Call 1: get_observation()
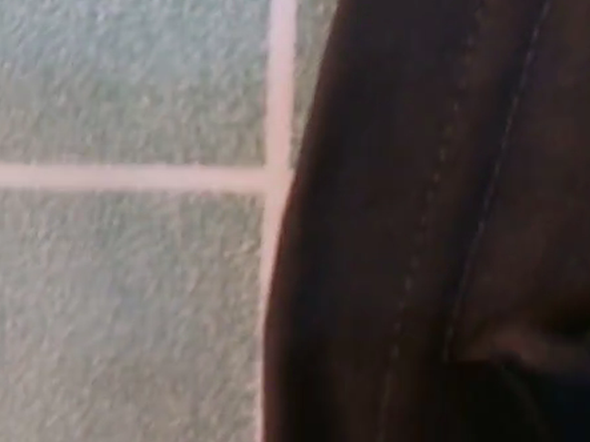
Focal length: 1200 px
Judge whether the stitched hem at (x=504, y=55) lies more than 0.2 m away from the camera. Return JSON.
{"estimate": false}
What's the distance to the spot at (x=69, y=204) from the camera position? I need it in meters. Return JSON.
{"estimate_m": 0.137}
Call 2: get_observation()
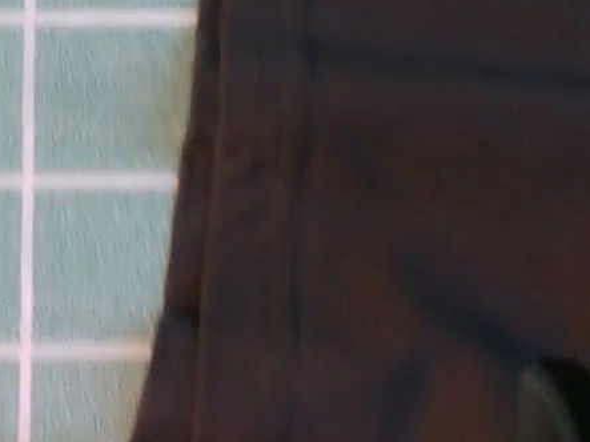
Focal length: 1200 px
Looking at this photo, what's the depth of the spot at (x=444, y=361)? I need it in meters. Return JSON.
{"estimate_m": 0.278}
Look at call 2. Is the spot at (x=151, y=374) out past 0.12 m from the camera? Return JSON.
{"estimate": true}
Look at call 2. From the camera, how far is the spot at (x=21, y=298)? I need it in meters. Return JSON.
{"estimate_m": 0.279}
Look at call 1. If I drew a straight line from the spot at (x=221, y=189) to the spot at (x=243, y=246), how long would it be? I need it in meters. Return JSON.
{"estimate_m": 0.007}
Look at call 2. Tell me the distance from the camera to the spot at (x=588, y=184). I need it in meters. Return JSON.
{"estimate_m": 0.284}
